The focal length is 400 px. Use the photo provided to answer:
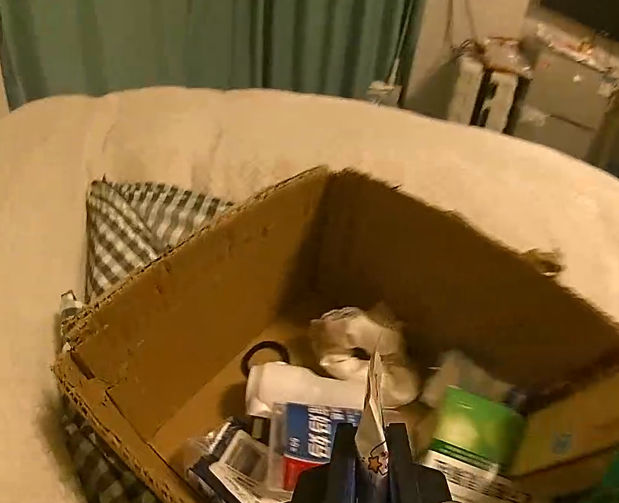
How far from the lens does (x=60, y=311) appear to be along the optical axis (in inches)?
11.87

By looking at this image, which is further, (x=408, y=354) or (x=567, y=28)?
(x=567, y=28)

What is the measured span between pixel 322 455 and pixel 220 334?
0.398 feet

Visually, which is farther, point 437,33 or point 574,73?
point 437,33

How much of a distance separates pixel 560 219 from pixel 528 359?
275 mm

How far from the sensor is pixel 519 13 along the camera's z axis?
1.56m

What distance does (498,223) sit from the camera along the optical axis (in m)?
0.41

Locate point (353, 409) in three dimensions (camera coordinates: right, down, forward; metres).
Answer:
(0.026, 0.097, 0.230)

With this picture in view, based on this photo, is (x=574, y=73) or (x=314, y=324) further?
(x=574, y=73)

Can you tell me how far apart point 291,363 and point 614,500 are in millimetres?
256

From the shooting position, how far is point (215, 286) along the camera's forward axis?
25.0 cm

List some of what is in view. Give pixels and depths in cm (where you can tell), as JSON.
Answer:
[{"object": "open cardboard box", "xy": [202, 293], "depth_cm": 24.0}, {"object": "thin white sachet", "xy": [373, 409]}]

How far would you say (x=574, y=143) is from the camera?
1558mm

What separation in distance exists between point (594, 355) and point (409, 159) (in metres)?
0.33

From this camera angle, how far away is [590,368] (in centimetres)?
20.5

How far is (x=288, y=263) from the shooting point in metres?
0.31

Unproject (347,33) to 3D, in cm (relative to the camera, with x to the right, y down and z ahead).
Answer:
(16.0, -121.6, 196.5)

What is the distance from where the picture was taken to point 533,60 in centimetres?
143.6
